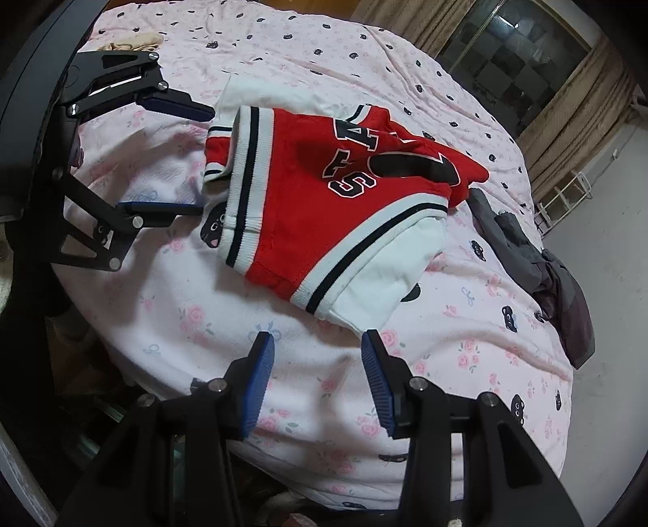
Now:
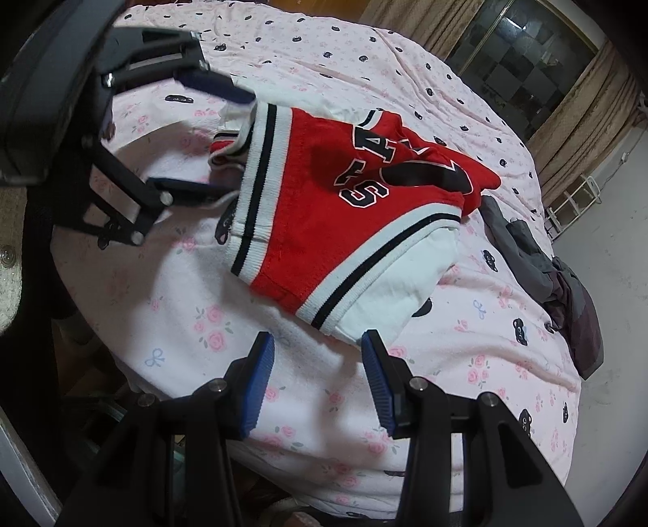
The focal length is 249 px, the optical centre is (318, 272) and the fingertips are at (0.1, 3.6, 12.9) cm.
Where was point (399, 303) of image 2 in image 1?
[389, 288]
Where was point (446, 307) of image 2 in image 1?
[435, 293]
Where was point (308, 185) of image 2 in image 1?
[296, 178]
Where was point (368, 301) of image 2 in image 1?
[359, 285]
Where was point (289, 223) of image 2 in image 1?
[279, 213]
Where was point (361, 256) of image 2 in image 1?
[351, 242]
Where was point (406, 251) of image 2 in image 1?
[394, 238]
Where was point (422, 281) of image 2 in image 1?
[410, 266]
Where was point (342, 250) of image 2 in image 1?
[332, 237]
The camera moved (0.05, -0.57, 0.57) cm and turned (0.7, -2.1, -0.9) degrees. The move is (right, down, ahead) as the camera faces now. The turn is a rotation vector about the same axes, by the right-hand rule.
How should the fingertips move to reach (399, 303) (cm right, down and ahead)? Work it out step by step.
In image 1: (389, 288)
Lens distortion: small
Without the rotation = (389, 288) rotated by (-0.7, 2.1, 0.9) degrees = (399, 292)
Disparity in y = 292 − 303 = -11 px
Pixels from centre = 292 − 272 = 20 px
Depth = (focal length × move down − pixels from centre × move ahead) / disparity = (249 × (-0.57) − 20 × 0.57) / (-11) = (-141.93 − 11.4) / (-11) = -153.33 / (-11) = 13.9 cm
Right of the camera ≈ 4.8 cm
Down from the camera ≈ 1.8 cm
Offset = (right, down, depth) − fingertips = (4.8, 1.8, 13.9) − (0.1, 3.6, 12.9) = (4.7, -1.8, 1.0) cm
Between the fingers? maybe
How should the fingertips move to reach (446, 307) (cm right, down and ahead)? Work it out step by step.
In image 1: (435, 293)
Lens distortion: too large to triangulate
Estimated depth ≈ 16.9 cm
Right of the camera ≈ 9.7 cm
Down from the camera ≈ 2.7 cm
Offset = (right, down, depth) − fingertips = (9.7, 2.7, 16.9) − (0.1, 3.6, 12.9) = (9.6, -0.9, 4.0) cm
Between the fingers? no
